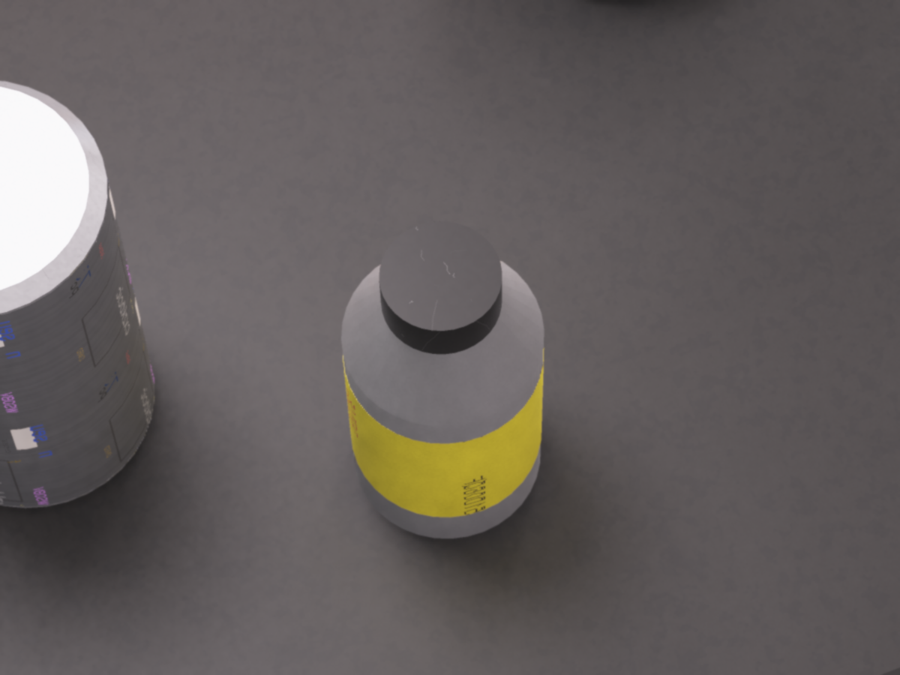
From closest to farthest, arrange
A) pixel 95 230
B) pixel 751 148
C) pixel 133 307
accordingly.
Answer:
pixel 95 230, pixel 133 307, pixel 751 148

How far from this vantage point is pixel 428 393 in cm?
75.1

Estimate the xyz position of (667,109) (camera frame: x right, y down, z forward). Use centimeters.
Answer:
(6.3, -6.6, 88.0)

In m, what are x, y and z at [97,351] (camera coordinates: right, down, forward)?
(-0.089, 0.004, 0.766)

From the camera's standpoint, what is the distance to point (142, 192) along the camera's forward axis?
0.870 meters

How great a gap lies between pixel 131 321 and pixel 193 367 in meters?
0.062

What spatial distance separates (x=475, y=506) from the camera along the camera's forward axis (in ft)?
2.640

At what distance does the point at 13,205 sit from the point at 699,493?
211 millimetres

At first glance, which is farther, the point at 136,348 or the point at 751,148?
the point at 751,148

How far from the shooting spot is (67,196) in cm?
73.0

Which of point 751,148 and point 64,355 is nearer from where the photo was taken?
point 64,355

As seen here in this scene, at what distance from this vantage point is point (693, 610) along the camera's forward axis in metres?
0.811

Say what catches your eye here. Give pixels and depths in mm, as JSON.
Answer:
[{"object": "bottle", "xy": [444, 383], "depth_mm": 750}]

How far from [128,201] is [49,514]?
0.323ft

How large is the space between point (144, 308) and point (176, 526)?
0.067 m

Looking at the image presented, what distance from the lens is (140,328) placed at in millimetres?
805

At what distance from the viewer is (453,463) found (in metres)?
0.777

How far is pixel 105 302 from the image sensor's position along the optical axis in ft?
2.477
